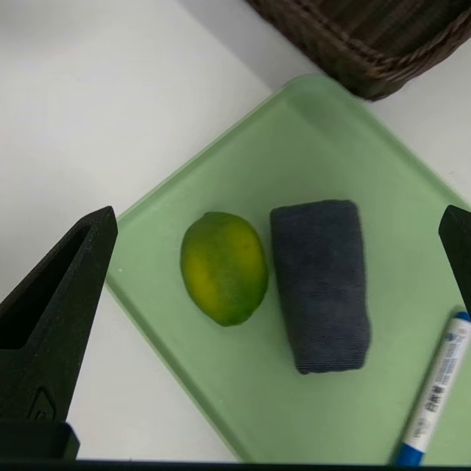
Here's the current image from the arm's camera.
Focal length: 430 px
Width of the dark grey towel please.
approximately 6.2 centimeters
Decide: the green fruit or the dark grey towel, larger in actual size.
the dark grey towel
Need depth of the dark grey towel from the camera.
approximately 30.8 centimeters
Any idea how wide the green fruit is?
approximately 5.9 centimeters
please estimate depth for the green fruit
approximately 28.9 centimeters
